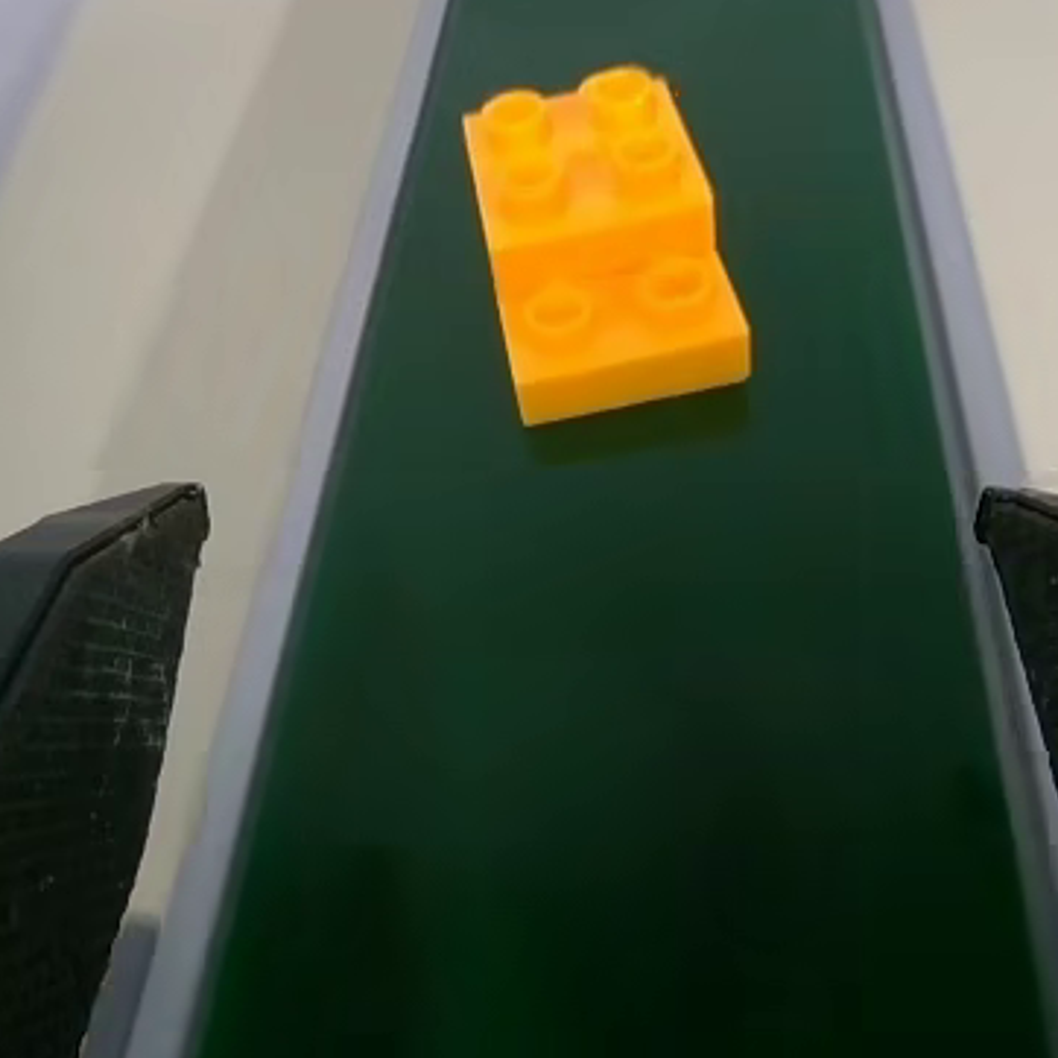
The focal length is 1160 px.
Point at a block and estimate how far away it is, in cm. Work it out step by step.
Location: (659, 328)
Opposite edges: (508, 358), (740, 310)
Size in pixels = √((740 − 508)² + (358 − 310)²) = 237 px
Real size ≈ 3.0 cm
Distance = focal length × real size ÷ size in pixels = 1160 × 3.0 ÷ 237 = 14.7 cm
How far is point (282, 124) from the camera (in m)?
0.354
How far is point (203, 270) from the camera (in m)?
0.315
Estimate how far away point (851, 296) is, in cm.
15.6
